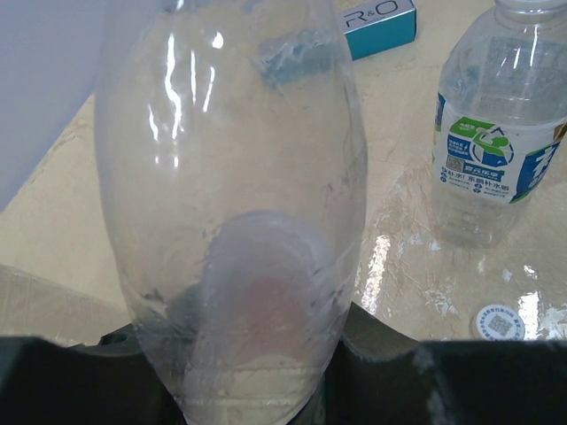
Depth check: which is nearer the camera, the spot at (473, 125) or the spot at (74, 50)? Answer: the spot at (473, 125)
Ranking the spot at (85, 243) and the spot at (415, 189) by distance from the camera, which comes out farther? Answer: the spot at (85, 243)
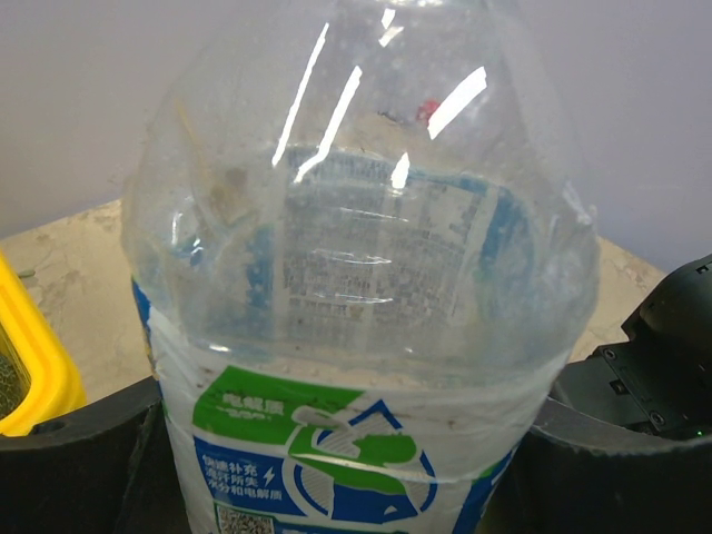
Depth check: which is nearer the camera, the spot at (630, 377) or the spot at (132, 457)? Answer: the spot at (132, 457)
Ranking the spot at (645, 67) and the spot at (111, 448) by distance from the camera, which comes out farther? Answer: the spot at (645, 67)
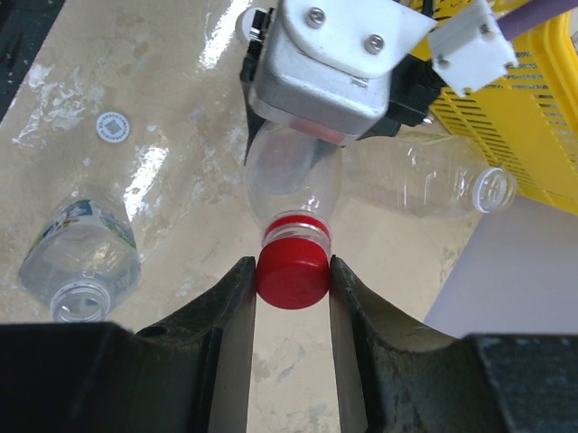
Depth check: which is nearer the camera, the spot at (270, 347) or the spot at (455, 241)? Answer: the spot at (270, 347)
Ranking the spot at (469, 144) and the spot at (239, 308) by distance from the camera, which comes out farther? Answer: the spot at (469, 144)
